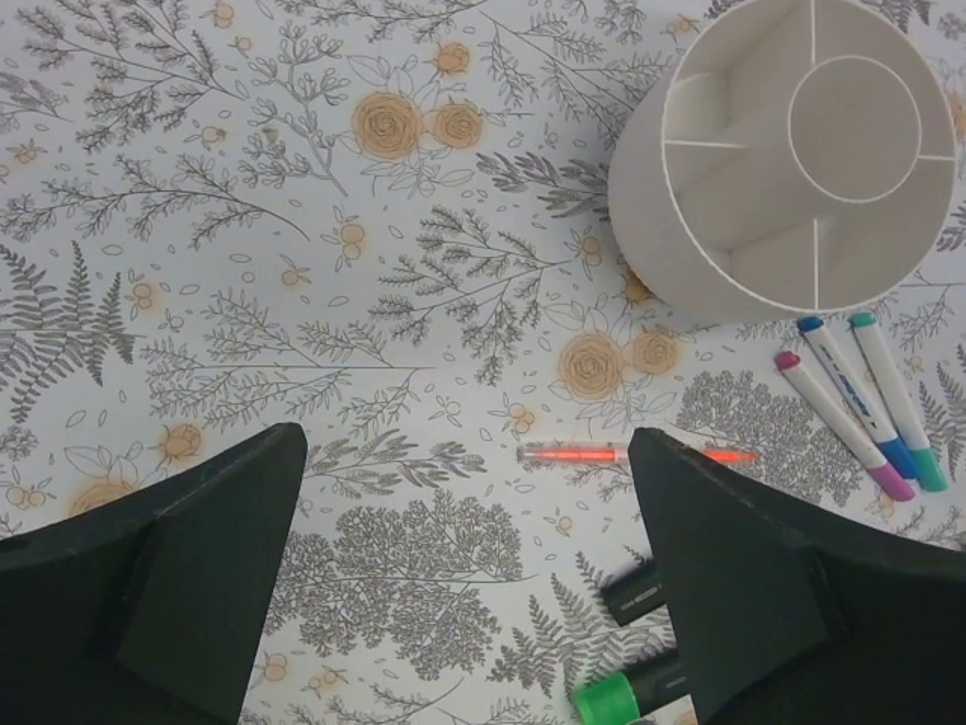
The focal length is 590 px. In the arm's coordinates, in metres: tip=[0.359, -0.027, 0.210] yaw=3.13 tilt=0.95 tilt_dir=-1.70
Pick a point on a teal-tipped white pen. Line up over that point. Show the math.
Teal-tipped white pen: pixel (867, 331)
Going straight down, the gripper lands at: (416, 421)
Gap right in the picture ≈ 0.282 m
Gap up in the picture ≈ 0.056 m
Picture right, in the arm's axes = (cos(yaw), sin(yaw)) = (cos(3.13), sin(3.13)) = (-1.000, 0.012)
Picture up, in the arm's axes = (-sin(yaw), cos(yaw)) = (-0.012, -1.000)
Move = gap right * picture right + gap up * picture up = 0.282 * (-1.000, 0.012) + 0.056 * (-0.012, -1.000) = (-0.283, -0.053) m
New position = tip + move = (0.359, -0.027) + (-0.283, -0.053) = (0.076, -0.080) m
Length of the move = sqrt((-0.283)^2 + (-0.053)^2) = 0.288 m
Lined up before the move (within 0.02 m)? 0.288 >= 0.02, so no
